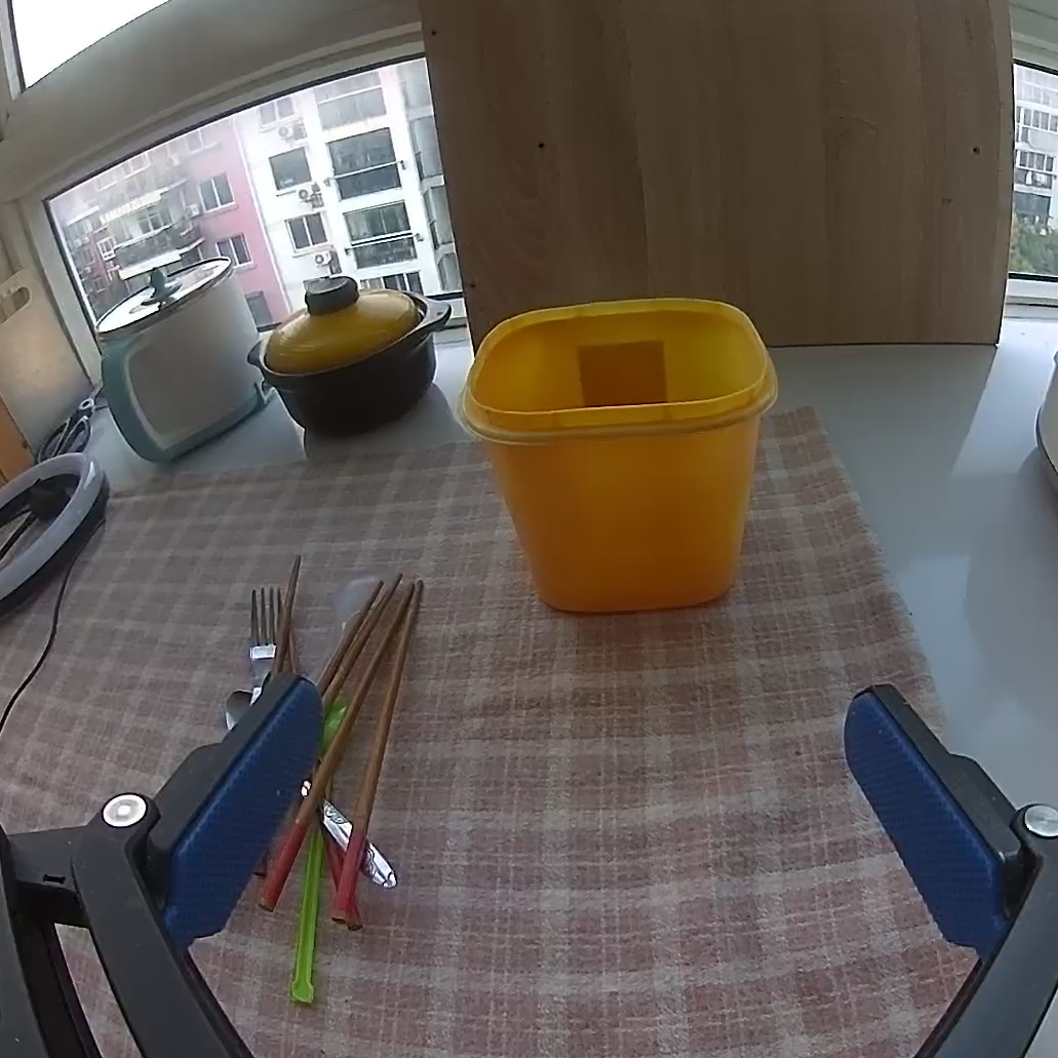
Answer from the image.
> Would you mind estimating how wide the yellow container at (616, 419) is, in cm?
Close to 11.9 centimeters.
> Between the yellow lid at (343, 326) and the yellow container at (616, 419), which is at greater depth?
The yellow lid.
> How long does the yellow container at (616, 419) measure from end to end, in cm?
That's around 17.2 centimeters.
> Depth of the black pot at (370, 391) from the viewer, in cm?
Estimated at 50.7 centimeters.
